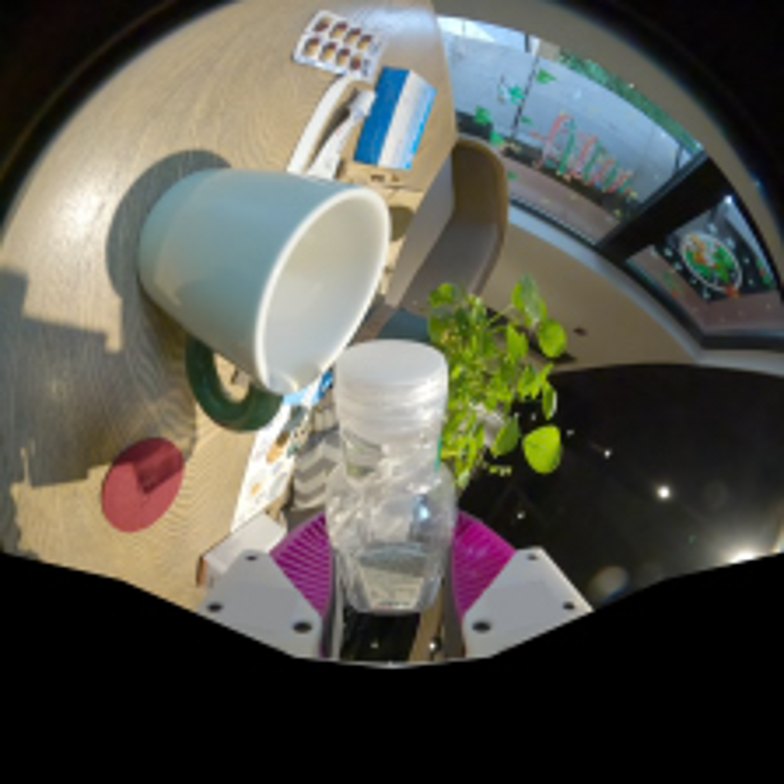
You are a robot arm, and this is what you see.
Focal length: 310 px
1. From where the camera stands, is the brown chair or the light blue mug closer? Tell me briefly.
The light blue mug is the nearer one.
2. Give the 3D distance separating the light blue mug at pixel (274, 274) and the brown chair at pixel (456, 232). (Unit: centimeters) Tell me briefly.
It comes to 140.0 centimeters.
